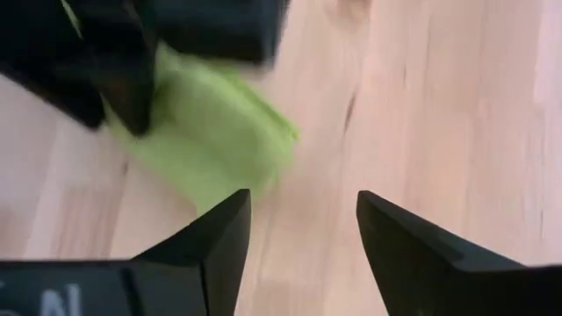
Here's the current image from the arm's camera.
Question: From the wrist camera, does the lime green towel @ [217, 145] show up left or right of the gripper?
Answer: left

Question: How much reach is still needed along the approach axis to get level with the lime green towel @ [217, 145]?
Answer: 7.9 cm

